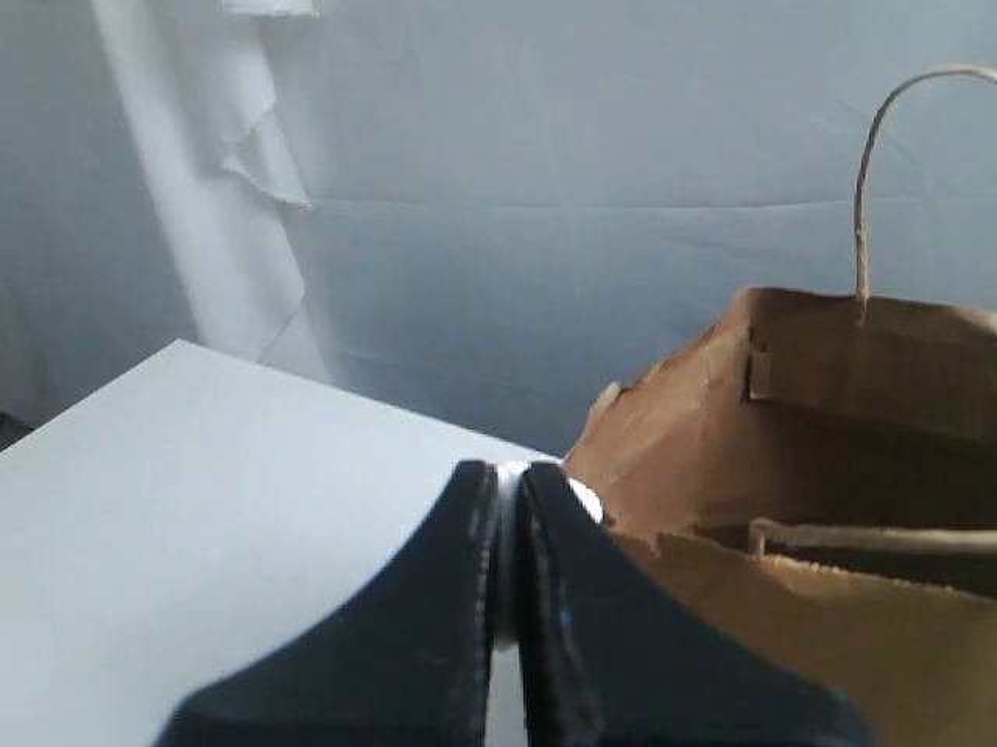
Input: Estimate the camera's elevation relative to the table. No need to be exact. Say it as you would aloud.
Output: Forty-five centimetres.
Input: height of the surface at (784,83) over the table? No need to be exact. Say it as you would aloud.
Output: Twenty-four centimetres.
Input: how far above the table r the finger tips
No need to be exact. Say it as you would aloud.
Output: Thirty-six centimetres.
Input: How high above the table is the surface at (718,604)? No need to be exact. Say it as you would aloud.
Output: Twenty-five centimetres.
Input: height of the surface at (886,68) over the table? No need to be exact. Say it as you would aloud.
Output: Twenty-six centimetres.
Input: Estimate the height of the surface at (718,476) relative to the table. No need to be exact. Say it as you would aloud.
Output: Fifteen centimetres.
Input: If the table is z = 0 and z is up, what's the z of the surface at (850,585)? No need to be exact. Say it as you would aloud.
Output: Twenty-seven centimetres.
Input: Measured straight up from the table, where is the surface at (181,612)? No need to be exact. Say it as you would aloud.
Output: Zero centimetres.
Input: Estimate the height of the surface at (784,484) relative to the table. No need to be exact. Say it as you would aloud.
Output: Fourteen centimetres.
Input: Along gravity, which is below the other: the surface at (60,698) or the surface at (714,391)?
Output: The surface at (60,698).
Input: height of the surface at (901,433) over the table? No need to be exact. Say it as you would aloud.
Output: Nineteen centimetres.
